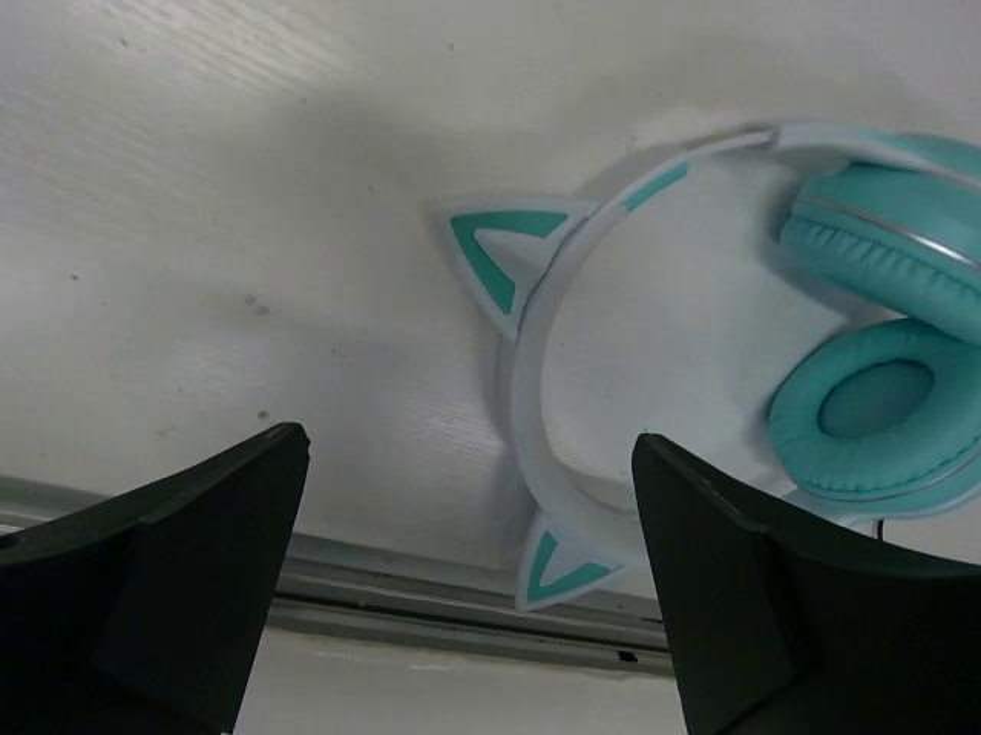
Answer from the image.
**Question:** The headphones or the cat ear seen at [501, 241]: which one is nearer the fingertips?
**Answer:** The cat ear.

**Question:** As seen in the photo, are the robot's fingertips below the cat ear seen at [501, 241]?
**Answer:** Yes.

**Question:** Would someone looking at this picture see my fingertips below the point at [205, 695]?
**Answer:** No.

